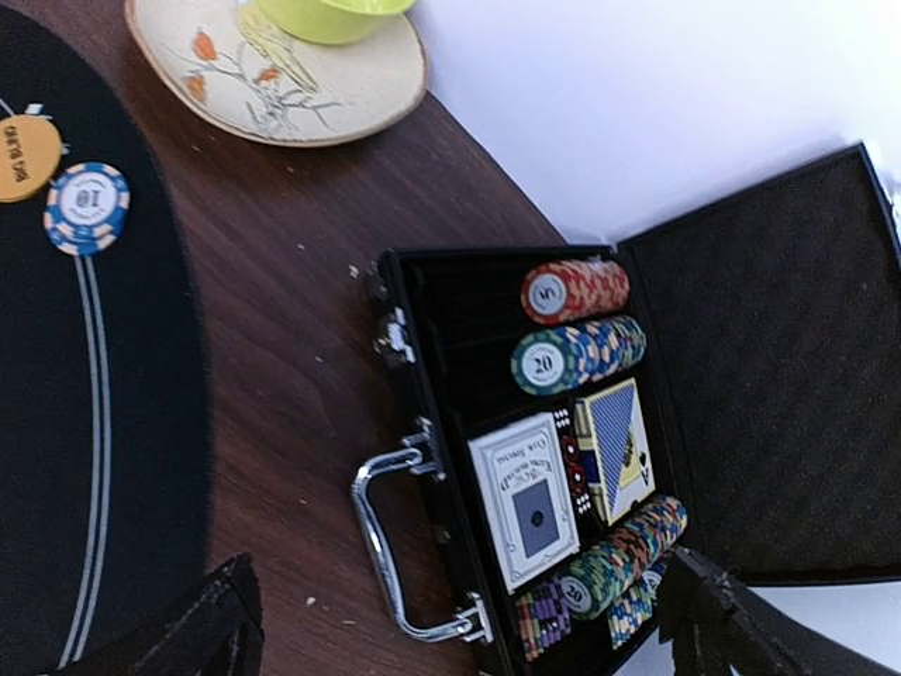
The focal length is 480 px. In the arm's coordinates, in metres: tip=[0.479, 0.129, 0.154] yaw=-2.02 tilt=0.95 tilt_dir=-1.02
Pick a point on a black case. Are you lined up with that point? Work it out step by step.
Black case: at (765, 302)
Spot straight below the gripper: (284, 537)
Error right in the image ≈ 0.263 m
Error up in the image ≈ 0.134 m
Image right, in the arm's axes = (cos(yaw), sin(yaw)) = (cos(-2.02), sin(-2.02)) = (-0.434, -0.901)
Image up, in the arm's axes = (-sin(yaw), cos(yaw)) = (0.901, -0.434)
Move = error right * image right + error up * image up = 0.263 * (-0.434, -0.901) + 0.134 * (0.901, -0.434) = (0.007, -0.295) m
New position = tip + move = (0.479, 0.129) + (0.007, -0.295) = (0.486, -0.166) m
Length of the move = sqrt(0.007^2 + (-0.295)^2) = 0.295 m
Lined up (within 0.02 m)? 0.295 >= 0.02, so no
